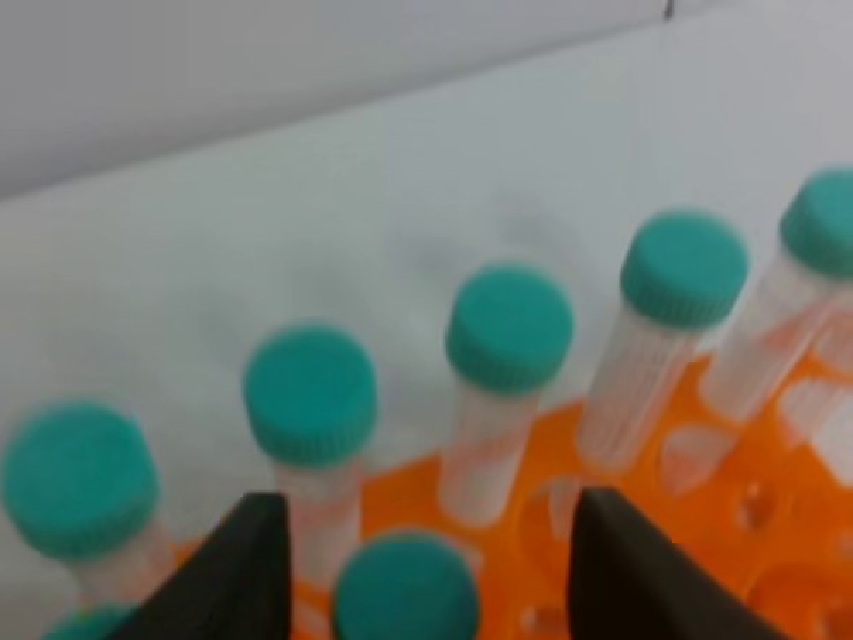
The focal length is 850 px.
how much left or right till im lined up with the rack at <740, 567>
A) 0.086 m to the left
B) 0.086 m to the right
B)
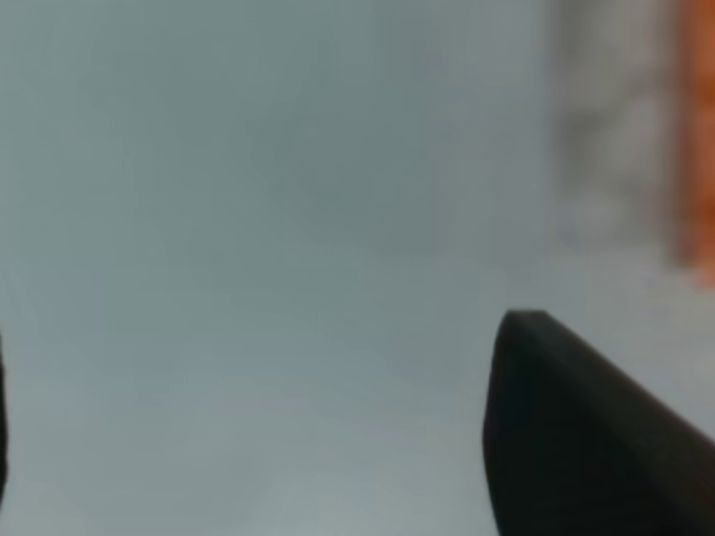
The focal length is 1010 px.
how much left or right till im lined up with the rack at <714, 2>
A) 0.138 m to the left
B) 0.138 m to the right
B)
